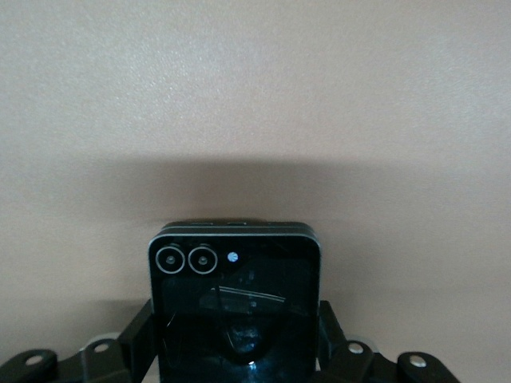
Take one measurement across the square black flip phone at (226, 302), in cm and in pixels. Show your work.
Actual size ≈ 6.9 cm
Edges: (152, 302), (318, 302)
Size in pixels = 318 - 152 = 166 px
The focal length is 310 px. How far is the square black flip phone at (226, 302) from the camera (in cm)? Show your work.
Distance from the camera = focal length · actual size / size in pixels = 310 · 6.9 / 166 = 12.9 cm
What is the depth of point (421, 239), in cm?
16.8
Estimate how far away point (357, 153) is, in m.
0.153
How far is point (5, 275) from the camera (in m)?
0.145
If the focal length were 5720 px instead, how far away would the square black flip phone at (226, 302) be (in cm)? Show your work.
Distance from the camera = focal length · actual size / size in pixels = 5720 · 6.9 / 166 = 237.8 cm
